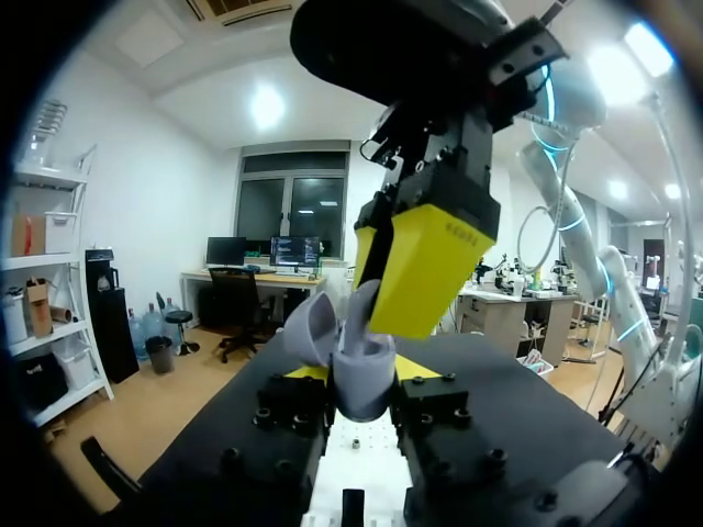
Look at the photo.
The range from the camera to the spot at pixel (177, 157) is 178.1 cm.
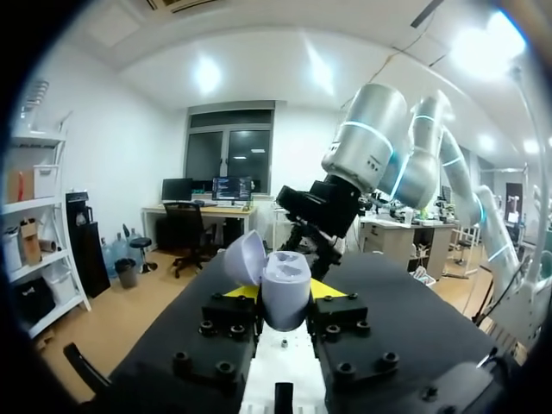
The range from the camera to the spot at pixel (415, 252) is 144.6 cm.
